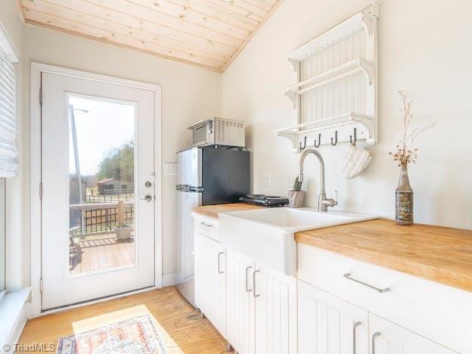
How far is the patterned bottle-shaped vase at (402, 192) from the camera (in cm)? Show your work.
Edge pixels: (404, 167), (404, 224)
Physical size ≈ 27.7 cm
Size in pixels = 224 - 167 = 57 px
Focal length ≈ 250 px
Distance = focal length · physical size / size in pixels = 250 · 27.7 / 57 = 121.5 cm
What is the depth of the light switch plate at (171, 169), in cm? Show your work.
Edge pixels: (163, 168), (178, 168)
Physical size ≈ 15.3 cm
Size in pixels = 178 - 163 = 15 px
Distance = focal length · physical size / size in pixels = 250 · 15.3 / 15 = 255.0 cm
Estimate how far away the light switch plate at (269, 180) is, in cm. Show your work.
Edge pixels: (268, 172), (269, 186)
Physical size ≈ 12.2 cm
Size in pixels = √((269 - 268)² + (186 - 172)²) = 14 px
Distance = focal length · physical size / size in pixels = 250 · 12.2 / 14 = 217.9 cm
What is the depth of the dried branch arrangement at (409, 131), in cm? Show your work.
Edge pixels: (410, 97), (399, 167)
Physical size ≈ 36.1 cm
Size in pixels = √((410 - 399)² + (167 - 97)²) = 71 px
Distance = focal length · physical size / size in pixels = 250 · 36.1 / 71 = 127.1 cm
